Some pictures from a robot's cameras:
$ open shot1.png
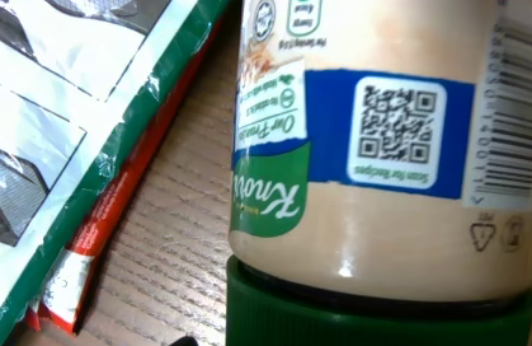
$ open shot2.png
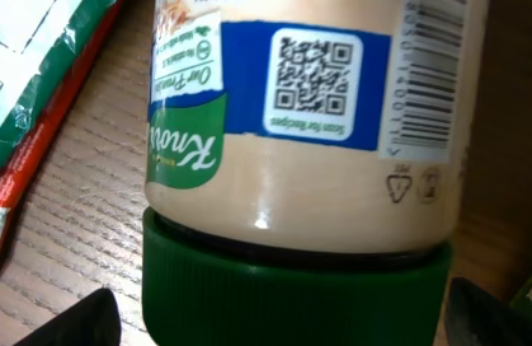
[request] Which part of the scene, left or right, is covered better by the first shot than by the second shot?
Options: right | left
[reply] left
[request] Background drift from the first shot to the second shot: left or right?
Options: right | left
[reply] left
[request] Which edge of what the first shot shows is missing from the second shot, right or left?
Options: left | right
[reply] left
